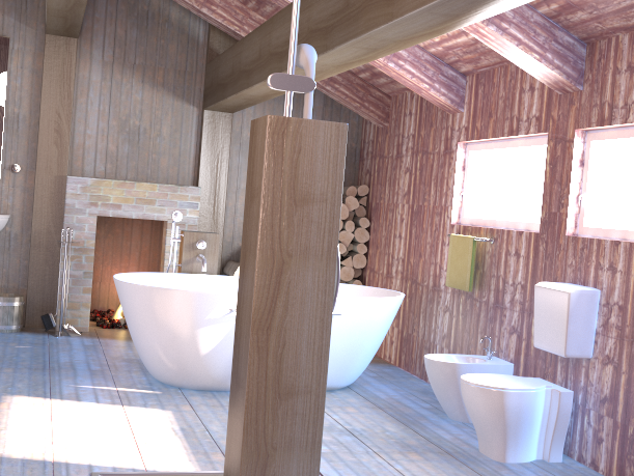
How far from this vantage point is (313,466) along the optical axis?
9.47 feet

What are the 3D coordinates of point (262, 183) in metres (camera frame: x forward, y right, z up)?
(2.80, -0.17, 0.17)

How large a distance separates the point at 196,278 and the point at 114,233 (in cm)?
280

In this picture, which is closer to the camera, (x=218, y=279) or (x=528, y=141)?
(x=528, y=141)

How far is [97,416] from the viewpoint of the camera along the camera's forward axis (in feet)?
16.2

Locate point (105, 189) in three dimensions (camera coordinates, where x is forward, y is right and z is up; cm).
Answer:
(779, -178, 41)

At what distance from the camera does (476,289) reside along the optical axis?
19.8 feet

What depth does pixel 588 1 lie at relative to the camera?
448 cm

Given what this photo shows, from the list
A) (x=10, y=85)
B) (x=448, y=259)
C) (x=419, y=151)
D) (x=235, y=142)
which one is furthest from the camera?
(x=235, y=142)

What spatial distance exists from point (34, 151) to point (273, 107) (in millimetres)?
2116

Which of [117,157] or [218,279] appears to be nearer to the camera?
[218,279]

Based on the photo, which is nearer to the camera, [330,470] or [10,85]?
[330,470]

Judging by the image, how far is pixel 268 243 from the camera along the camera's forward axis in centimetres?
281

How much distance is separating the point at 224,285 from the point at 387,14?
334 centimetres

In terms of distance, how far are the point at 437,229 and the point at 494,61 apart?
1.39 m

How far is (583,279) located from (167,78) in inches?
179

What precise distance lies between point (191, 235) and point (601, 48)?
10.6ft

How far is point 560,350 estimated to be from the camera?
4682mm

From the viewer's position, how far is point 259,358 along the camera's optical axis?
9.26 ft

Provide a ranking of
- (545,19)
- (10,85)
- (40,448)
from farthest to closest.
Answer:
(10,85)
(545,19)
(40,448)

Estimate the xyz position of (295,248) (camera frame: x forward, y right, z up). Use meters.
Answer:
(2.83, -0.07, -0.03)

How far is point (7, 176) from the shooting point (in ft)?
25.5

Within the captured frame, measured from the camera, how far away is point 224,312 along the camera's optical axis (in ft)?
18.3
